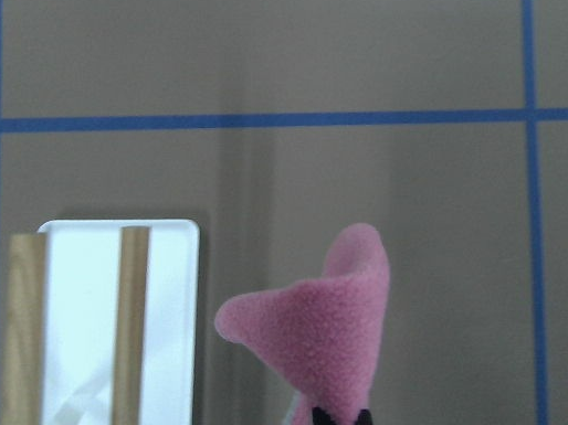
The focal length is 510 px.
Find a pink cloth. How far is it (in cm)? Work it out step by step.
Position in the image: (315, 330)
Opposite edges: (297, 281), (368, 397)
Apparent size = sqrt((368 - 297)^2 + (397 - 281)^2) = 136 px
Real size ≈ 4.0 cm
Distance = focal length * real size / apparent size = 510 * 4.0 / 136 = 15.0 cm
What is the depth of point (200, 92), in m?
0.377
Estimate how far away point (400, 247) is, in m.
0.393
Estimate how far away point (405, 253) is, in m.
0.394
